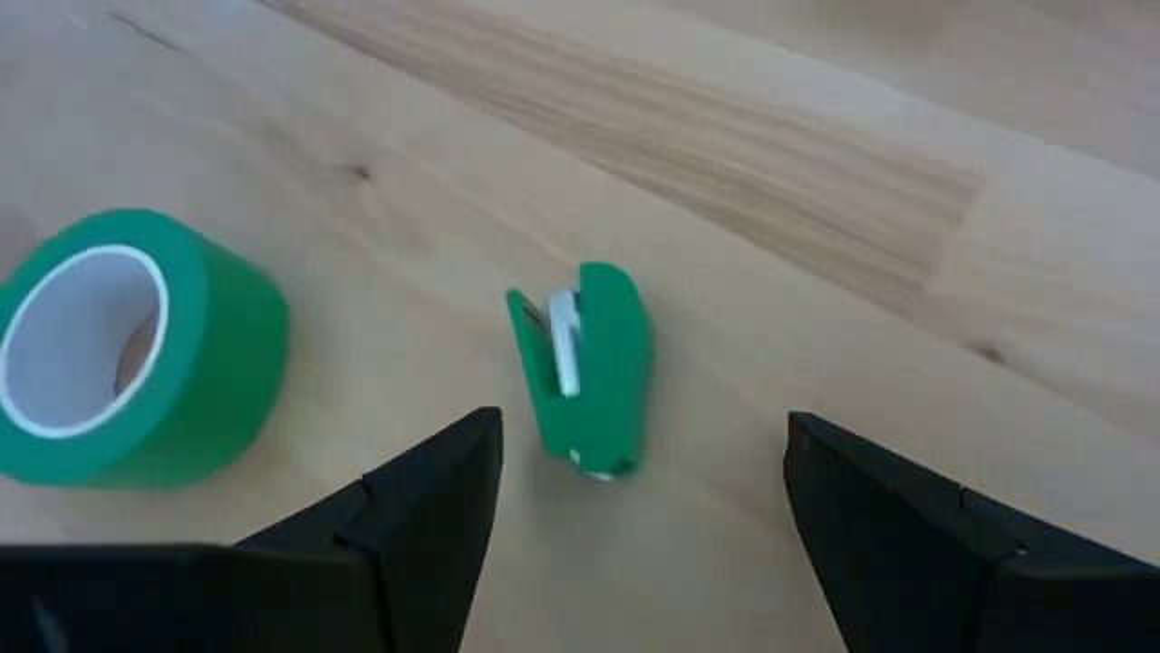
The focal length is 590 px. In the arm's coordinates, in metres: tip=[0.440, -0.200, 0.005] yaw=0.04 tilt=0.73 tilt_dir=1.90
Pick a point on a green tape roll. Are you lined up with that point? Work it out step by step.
Green tape roll: pixel (127, 271)
Spot straight below the gripper: (639, 434)
Offset right in the image ≈ -0.114 m
Offset up in the image ≈ 0.039 m
Image right, in the arm's axes = (cos(yaw), sin(yaw)) = (cos(0.04), sin(0.04)) = (0.999, 0.040)
Image up, in the arm's axes = (-sin(yaw), cos(yaw)) = (-0.040, 0.999)
Move = offset right × image right + offset up × image up = -0.114 × (0.999, 0.040) + 0.039 × (-0.040, 0.999) = (-0.115, 0.034) m
Goal = tip + move = (0.440, -0.200) + (-0.115, 0.034) = (0.325, -0.166) m
Length of the move = √((-0.115)² + 0.034²) = 0.120 m
Lined up (within 0.02 m)? 0.120 ≥ 0.02, so no
